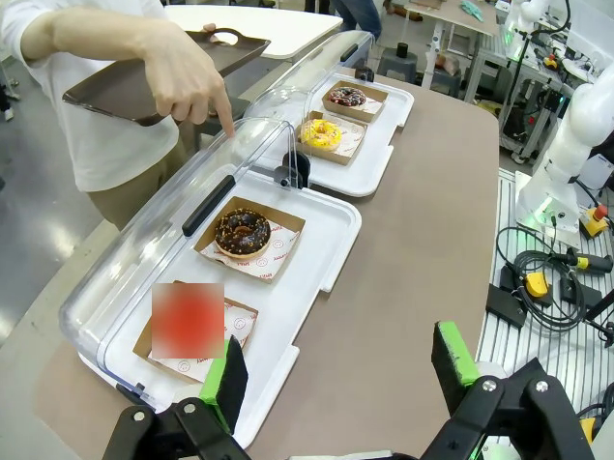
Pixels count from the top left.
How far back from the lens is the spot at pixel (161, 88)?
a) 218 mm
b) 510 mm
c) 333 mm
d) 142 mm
c
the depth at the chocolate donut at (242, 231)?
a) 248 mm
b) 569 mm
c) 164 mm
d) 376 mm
b
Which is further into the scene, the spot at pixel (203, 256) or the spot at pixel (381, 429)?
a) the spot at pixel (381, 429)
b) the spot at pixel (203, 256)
b
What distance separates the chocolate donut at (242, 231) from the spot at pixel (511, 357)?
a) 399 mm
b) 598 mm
b
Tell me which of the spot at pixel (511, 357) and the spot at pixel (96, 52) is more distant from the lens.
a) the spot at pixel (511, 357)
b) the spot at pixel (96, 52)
a
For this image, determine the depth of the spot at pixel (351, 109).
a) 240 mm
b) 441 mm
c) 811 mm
c
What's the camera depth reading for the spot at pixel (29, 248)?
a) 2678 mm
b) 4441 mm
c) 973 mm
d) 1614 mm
d
